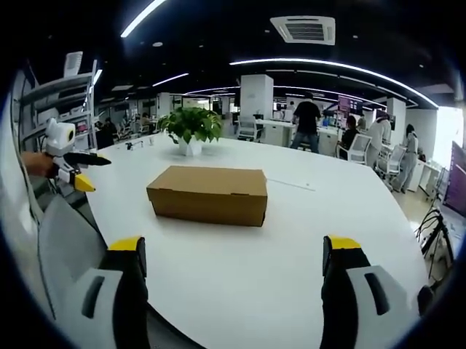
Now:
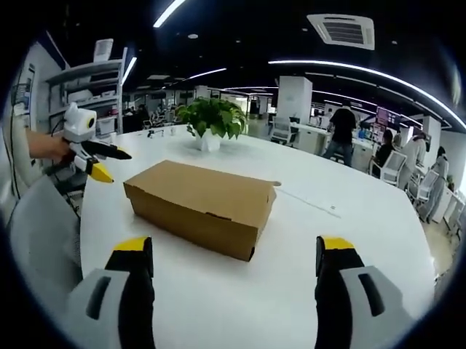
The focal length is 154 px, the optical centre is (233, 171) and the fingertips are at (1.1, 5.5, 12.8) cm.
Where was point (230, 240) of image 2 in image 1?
[246, 211]
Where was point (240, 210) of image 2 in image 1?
[249, 188]
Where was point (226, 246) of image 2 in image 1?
[242, 217]
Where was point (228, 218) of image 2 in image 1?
[247, 194]
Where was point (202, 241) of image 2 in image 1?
[218, 219]
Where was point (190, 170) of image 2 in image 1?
[195, 170]
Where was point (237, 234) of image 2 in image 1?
[251, 205]
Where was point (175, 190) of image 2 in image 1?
[196, 185]
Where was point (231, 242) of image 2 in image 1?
[247, 212]
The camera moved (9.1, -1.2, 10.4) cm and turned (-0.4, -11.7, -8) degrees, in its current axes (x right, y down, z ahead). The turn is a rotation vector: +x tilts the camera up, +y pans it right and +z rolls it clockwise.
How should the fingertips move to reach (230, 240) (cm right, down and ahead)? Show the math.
In image 1: (246, 211)
Lens distortion: small
Without the rotation = (246, 211) rotated by (0.4, 11.7, 8) degrees = (273, 215)
Shift in x = 273 - 230 = 43 px
Pixels from centre = 273 - 233 = 40 px
Depth = (focal length × move right - pixels from centre × move ahead) / shift = (154 × 9.1 - 40 × 10.4) / 43 = (1401.4 - 416) / 43 = 985.4 / 43 = 22.9 cm
Right of the camera ≈ -0.5 cm
Down from the camera ≈ 11.0 cm
Offset = (right, down, depth) - fingertips = (-0.5, 11.0, 22.9) - (1.1, 5.5, 12.8) = (-1.6, 5.5, 10.1) cm
Is that point where the fingertips would close? no
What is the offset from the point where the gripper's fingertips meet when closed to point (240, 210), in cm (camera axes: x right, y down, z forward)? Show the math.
In image 1: (249, 188)
Lens distortion: small
Without the rotation = (249, 188) rotated by (0.4, 11.7, 8) degrees = (279, 192)
Shift in x = 279 - 240 = 39 px
Pixels from centre = 279 - 233 = 46 px
Depth = (focal length × move right - pixels from centre × move ahead) / shift = (154 × 9.1 - 46 × 10.4) / 39 = (1401.4 - 478.4) / 39 = 923 / 39 = 23.7 cm
Right of the camera = (x - centre x) × depth / focal length = (240 - 233) × 23.7 / 154 = 1.1 cm
Down from the camera = (y - centre y) × depth / focal length = (210 - 171) × 23.7 / 154 = 6.0 cm
Offset = (right, down, depth) - fingertips = (1.1, 6.0, 23.7) - (1.1, 5.5, 12.8) = (0.0, 0.5, 10.9) cm
Is that point where the fingertips would close? no
